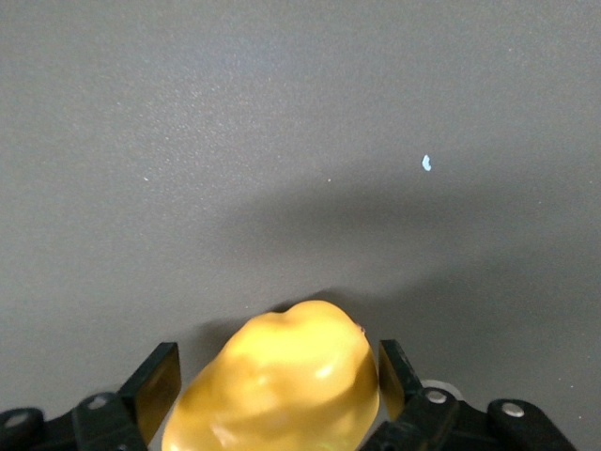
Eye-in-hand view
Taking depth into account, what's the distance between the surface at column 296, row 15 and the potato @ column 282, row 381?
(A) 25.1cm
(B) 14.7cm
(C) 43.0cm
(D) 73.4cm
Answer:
(B)
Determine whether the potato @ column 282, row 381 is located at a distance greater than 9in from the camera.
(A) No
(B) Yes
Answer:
(A)
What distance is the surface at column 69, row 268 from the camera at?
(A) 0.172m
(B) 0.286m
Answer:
(A)
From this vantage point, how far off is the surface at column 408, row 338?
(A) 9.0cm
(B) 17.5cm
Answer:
(B)
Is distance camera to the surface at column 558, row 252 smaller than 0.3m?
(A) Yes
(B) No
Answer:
(A)
